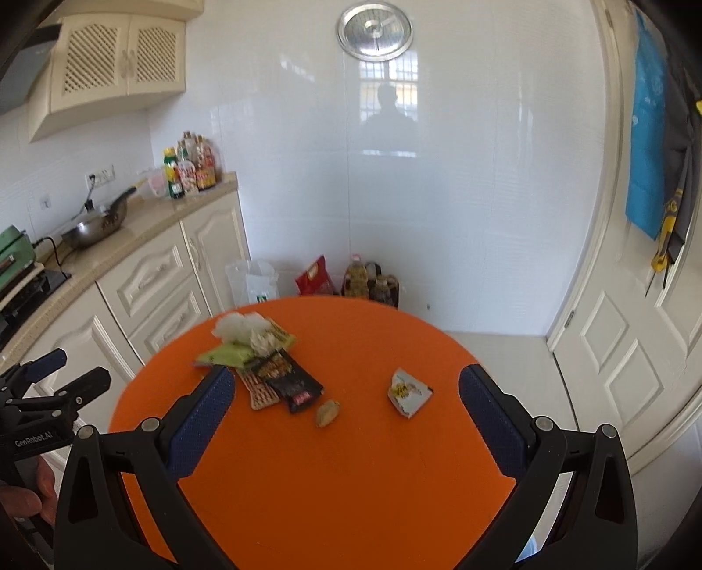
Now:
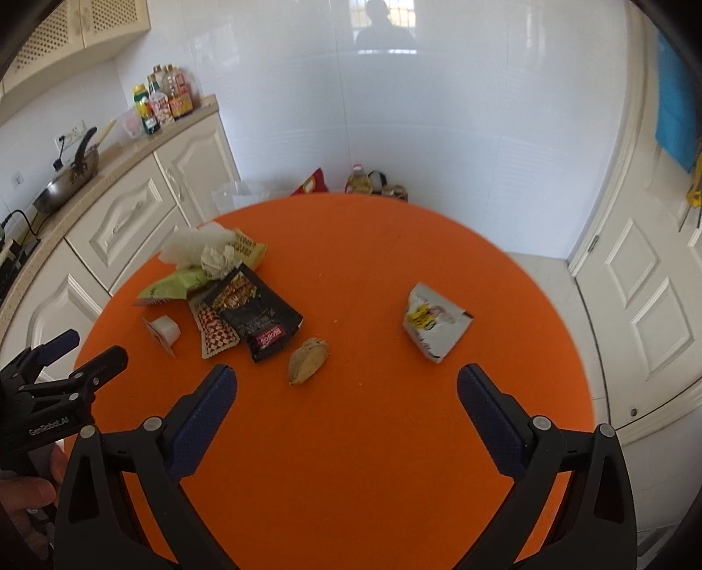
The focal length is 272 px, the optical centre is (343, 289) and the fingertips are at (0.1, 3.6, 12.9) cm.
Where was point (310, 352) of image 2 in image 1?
[330, 408]
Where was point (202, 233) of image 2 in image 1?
[249, 320]
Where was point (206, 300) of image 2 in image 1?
[252, 369]
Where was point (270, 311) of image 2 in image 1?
[301, 381]
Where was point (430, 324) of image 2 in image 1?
[405, 395]
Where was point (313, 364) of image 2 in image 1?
[331, 415]
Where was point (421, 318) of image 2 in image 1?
[399, 391]
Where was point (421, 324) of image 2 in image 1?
[399, 394]
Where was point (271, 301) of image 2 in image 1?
[302, 375]
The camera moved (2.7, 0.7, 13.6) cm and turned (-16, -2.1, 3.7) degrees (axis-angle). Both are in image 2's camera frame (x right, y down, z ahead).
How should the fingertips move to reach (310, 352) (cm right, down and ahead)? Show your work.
In image 1: (330, 408)
Lens distortion: small
With the camera's turn undone = (330, 408) rotated by (16, 2.1, -3.7) degrees = (345, 326)
Parallax in x = 345 − 310 = 35 px
Pixels from centre = 345 − 343 = 2 px
Depth = (focal length × move right − pixels from centre × move ahead) ÷ parallax = (272 × 2.7 − 2 × 13.6) ÷ 35 = (734.4 − 27.2) ÷ 35 = 707.2 ÷ 35 = 20.2 cm
Right of the camera = (x − centre x) × depth ÷ focal length = (310 − 343) × 20.2 ÷ 272 = -2.5 cm
Down from the camera = (y − centre y) × depth ÷ focal length = (352 − 289) × 20.2 ÷ 272 = 4.7 cm
From the fingertips = (right, down, depth) − fingertips = (-2.5, 4.7, 20.2) − (0.1, 3.6, 12.9) = (-2.6, 1.1, 7.3) cm
Between the fingers? no
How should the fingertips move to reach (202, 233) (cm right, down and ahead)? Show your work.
In image 1: (249, 320)
Lens distortion: too large to triangulate
Depth by eye ≈ 27.0 cm
Right of the camera ≈ -15.9 cm
Down from the camera ≈ -6.4 cm
From the fingertips = (right, down, depth) − fingertips = (-15.9, -6.4, 27.0) − (0.1, 3.6, 12.9) = (-16.0, -10.0, 14.1) cm
Between the fingers? no
